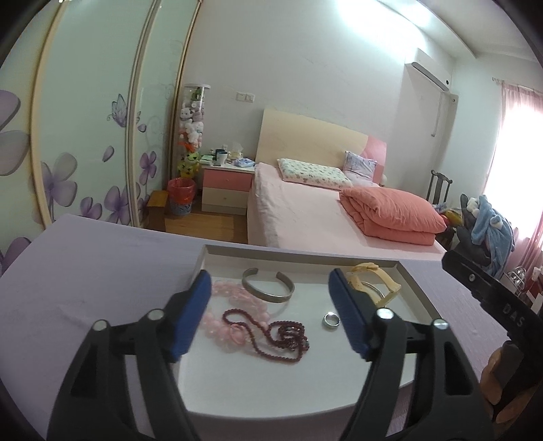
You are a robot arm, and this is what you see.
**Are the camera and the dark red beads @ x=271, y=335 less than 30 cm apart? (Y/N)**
Y

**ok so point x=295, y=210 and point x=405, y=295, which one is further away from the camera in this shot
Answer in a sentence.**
Point x=295, y=210 sits farther back.

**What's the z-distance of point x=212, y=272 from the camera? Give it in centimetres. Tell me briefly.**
25.9 cm, roughly.

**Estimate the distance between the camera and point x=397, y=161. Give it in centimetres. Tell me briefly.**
Roughly 226.7 cm.

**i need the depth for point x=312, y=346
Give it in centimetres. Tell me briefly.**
19.3 cm, roughly.

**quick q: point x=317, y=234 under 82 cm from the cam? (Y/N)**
N

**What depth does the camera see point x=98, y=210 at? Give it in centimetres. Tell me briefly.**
Estimated at 84.6 cm.

